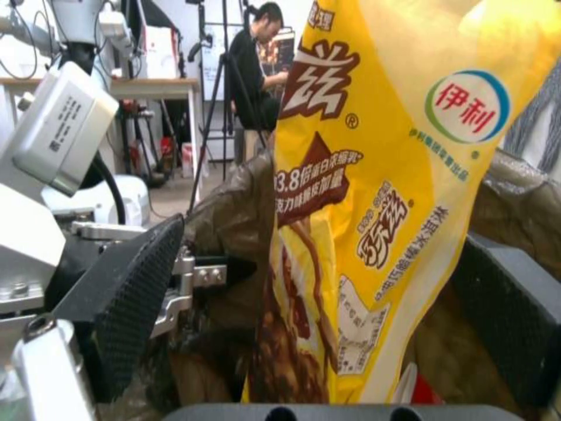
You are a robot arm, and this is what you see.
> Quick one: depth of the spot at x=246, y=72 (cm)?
The spot at x=246, y=72 sits about 191.1 cm away.
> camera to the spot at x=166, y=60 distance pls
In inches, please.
About 77.8 in.
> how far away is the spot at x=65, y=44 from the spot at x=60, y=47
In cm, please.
3.0 cm or so.
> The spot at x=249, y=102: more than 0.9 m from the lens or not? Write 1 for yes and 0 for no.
1
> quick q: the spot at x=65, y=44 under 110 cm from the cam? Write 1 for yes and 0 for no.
0
